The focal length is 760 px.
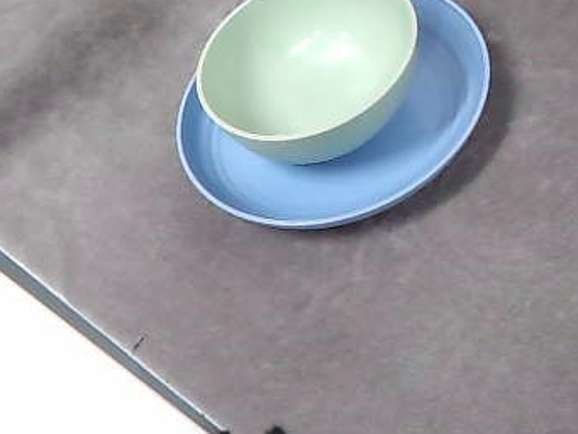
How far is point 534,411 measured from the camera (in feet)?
1.207

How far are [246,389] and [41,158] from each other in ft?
0.861

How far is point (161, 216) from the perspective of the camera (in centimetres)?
50.5

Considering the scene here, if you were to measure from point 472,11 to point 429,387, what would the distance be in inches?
10.41

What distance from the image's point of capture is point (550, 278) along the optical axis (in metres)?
0.402

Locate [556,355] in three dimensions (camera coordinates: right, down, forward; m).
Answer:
(0.131, 0.068, 0.380)

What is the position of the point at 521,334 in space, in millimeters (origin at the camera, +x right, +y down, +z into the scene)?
(117, 60, 390)

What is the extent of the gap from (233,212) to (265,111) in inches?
3.37

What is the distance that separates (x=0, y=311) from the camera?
0.498 m

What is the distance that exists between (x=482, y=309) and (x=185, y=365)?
168 millimetres

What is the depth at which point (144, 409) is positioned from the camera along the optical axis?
428mm

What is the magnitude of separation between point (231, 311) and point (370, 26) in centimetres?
19.9

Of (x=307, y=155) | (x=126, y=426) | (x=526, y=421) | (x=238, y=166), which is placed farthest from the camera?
(x=238, y=166)

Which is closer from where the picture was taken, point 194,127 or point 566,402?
point 566,402

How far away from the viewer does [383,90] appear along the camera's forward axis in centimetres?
43.2

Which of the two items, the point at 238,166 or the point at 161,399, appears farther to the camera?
the point at 238,166

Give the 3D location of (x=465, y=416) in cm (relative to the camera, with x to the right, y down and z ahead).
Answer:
(8.7, 9.8, 37.6)

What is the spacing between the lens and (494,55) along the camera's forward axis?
0.497m

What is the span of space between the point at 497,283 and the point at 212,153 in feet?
0.677

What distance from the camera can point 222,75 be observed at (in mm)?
500

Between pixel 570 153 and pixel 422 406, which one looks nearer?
pixel 422 406

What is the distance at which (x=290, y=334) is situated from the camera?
0.429 meters

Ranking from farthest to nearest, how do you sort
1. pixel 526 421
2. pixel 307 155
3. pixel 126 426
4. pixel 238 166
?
pixel 238 166, pixel 307 155, pixel 126 426, pixel 526 421
